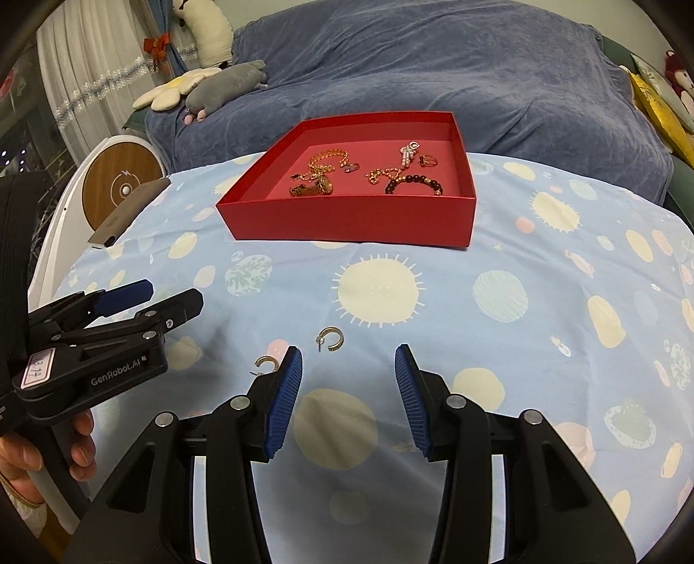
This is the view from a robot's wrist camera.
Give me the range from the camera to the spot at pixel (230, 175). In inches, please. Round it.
16in
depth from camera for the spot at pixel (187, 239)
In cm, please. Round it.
30cm
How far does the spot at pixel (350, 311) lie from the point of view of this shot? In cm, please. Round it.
19cm
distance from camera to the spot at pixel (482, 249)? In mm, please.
208mm
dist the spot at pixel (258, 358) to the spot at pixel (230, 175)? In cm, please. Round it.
34cm
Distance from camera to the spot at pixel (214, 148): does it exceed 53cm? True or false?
True
